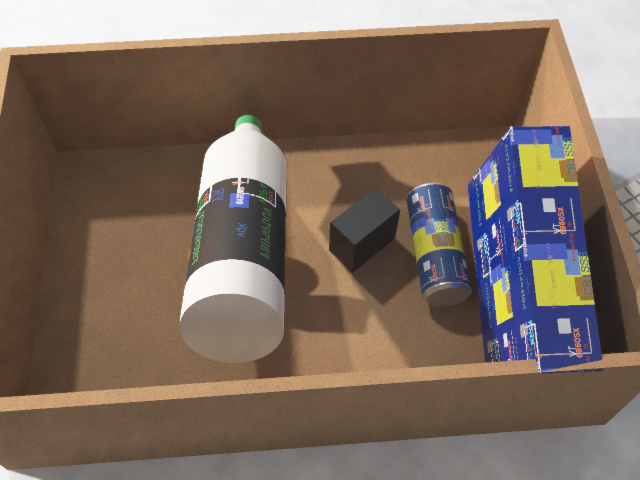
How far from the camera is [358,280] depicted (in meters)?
0.859

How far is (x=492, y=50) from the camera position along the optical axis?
0.854 m

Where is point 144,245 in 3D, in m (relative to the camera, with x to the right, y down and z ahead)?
(-0.202, 0.006, 0.881)

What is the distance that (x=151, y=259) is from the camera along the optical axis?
0.871 m

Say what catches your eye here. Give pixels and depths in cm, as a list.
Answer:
- bottle [238,250]: 65.8 cm
- can [438,245]: 82.2 cm

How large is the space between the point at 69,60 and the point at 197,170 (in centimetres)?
19.8

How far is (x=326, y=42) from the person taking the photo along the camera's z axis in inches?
32.44

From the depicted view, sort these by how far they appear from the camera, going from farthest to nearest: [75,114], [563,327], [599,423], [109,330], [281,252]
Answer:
[75,114]
[109,330]
[599,423]
[281,252]
[563,327]

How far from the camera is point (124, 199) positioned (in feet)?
2.995

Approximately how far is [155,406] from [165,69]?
1.275ft

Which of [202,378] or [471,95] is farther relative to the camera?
[471,95]

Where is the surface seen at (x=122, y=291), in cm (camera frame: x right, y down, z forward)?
(-21.9, 5.7, 85.0)

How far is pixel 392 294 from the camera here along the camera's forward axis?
851 millimetres

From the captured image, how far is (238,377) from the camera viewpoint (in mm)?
800

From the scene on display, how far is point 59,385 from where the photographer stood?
0.795 m

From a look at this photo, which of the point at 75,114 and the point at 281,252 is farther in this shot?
the point at 75,114

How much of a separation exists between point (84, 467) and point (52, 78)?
1.359ft

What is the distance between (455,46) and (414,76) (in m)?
0.060
